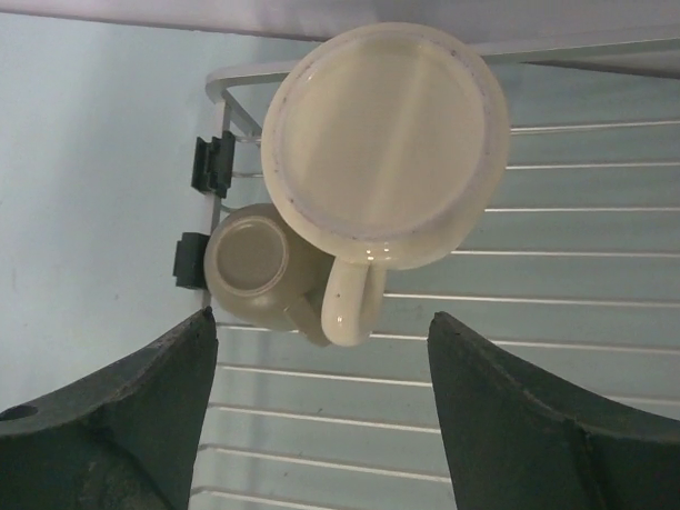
Question: Tap the white cup at (386, 143) on its side nearest the small beige cup at (268, 269). Does it scoot right or left as the camera sees it?
Answer: right

Question: If you trim the photo inward from its right edge, which gets cut off first, the small beige cup at (268, 269) or the white cup at (386, 143)?
Answer: the white cup

